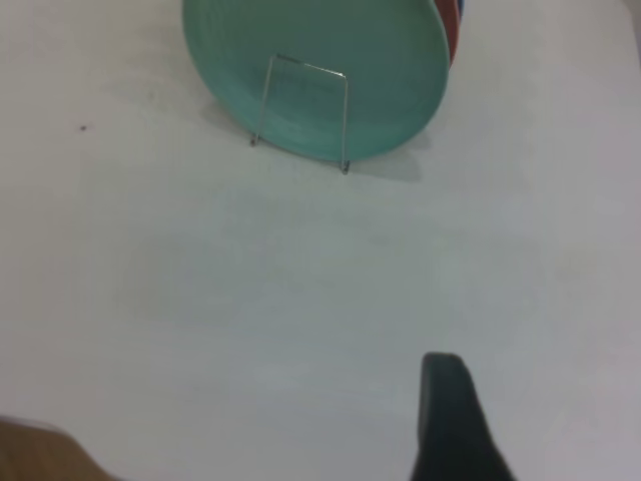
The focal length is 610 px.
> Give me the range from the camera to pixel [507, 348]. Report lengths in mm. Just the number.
459
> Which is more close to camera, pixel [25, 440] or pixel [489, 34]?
pixel [25, 440]
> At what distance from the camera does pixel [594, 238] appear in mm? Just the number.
518
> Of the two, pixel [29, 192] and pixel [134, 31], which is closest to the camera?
pixel [29, 192]
